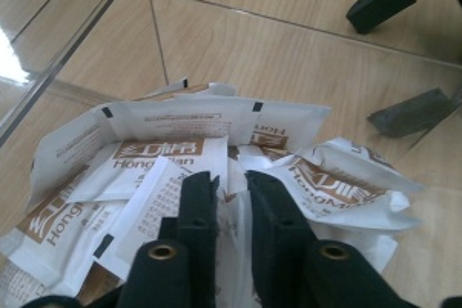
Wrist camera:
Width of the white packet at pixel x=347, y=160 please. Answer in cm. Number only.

1.5

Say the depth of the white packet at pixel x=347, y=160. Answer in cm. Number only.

13.4

